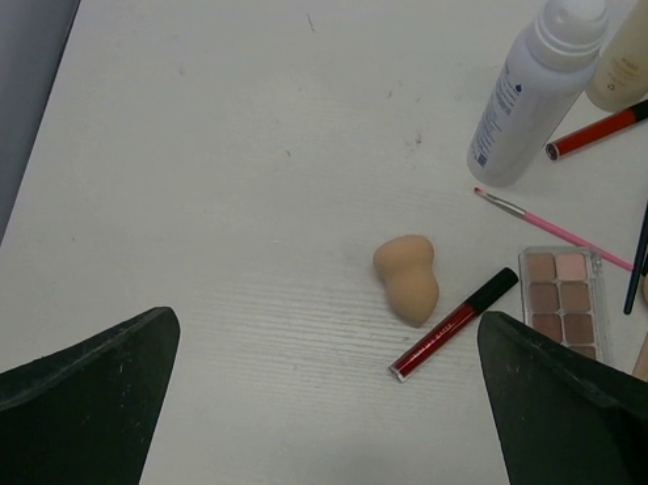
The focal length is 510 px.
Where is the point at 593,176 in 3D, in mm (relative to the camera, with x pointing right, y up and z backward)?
(193, 47, -358)

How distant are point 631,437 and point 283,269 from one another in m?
0.295

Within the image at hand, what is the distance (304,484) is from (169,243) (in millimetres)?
186

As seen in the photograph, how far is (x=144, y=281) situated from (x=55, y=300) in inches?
2.50

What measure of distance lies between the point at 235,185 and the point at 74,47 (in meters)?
0.186

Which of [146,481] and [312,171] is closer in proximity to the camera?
[146,481]

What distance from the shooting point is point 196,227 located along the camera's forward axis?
36.9 cm

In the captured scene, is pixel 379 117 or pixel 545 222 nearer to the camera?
pixel 545 222

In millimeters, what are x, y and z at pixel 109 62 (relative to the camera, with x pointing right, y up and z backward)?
(-170, 143, -418)

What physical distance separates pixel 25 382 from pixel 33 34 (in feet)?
1.419

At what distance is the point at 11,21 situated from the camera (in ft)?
1.347

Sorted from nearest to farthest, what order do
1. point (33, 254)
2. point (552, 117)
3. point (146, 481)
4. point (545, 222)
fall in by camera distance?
1. point (552, 117)
2. point (146, 481)
3. point (545, 222)
4. point (33, 254)

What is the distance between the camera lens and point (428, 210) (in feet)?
1.179

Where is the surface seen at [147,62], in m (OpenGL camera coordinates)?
(-0.139, 0.142, -0.415)

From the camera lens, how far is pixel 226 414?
1.074ft

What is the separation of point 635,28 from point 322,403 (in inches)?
12.08

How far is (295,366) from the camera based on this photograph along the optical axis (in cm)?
33.3

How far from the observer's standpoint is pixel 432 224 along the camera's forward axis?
1.168 ft

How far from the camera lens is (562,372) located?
9.2cm

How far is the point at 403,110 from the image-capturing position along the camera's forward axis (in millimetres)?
385

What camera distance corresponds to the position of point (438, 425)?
31.5 cm

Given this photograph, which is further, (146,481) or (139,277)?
(139,277)

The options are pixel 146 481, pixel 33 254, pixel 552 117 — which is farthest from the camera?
pixel 33 254
